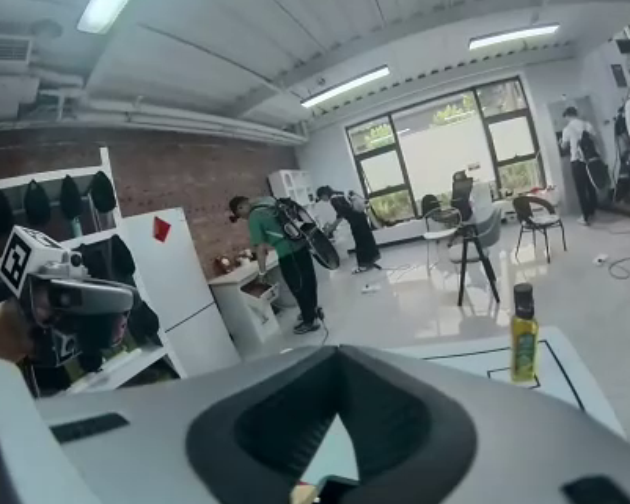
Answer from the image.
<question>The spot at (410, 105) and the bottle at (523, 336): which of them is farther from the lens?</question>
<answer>the spot at (410, 105)</answer>
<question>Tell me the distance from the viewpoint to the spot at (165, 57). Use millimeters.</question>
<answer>1563 mm</answer>
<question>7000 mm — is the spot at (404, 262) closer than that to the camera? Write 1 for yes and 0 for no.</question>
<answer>1</answer>
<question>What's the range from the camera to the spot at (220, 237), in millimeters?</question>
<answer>2880 mm</answer>
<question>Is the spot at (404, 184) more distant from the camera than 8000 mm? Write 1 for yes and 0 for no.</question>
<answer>0</answer>
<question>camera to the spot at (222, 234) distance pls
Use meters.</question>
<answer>2.912 m</answer>
